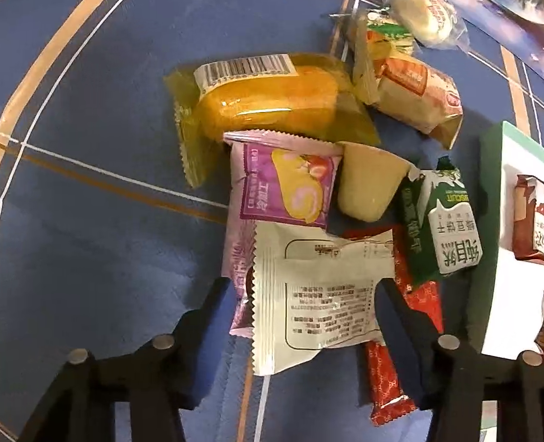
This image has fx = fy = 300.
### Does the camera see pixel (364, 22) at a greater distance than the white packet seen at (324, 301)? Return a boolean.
true

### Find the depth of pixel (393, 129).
It's about 7.5 in away.

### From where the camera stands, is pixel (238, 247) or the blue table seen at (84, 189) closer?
Closer: pixel (238, 247)

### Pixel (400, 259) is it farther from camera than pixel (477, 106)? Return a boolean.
false

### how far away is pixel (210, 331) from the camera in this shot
It's roughly 3.4 in from the lens.

